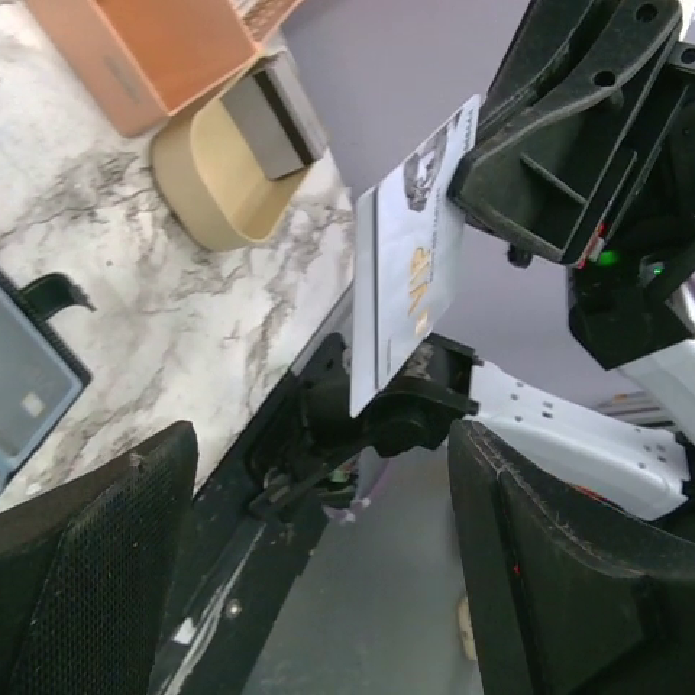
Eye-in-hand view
> Is the gap between the fingertips and the white card @ x=407, y=217 smaller than 13 cm? Return a boolean.
True
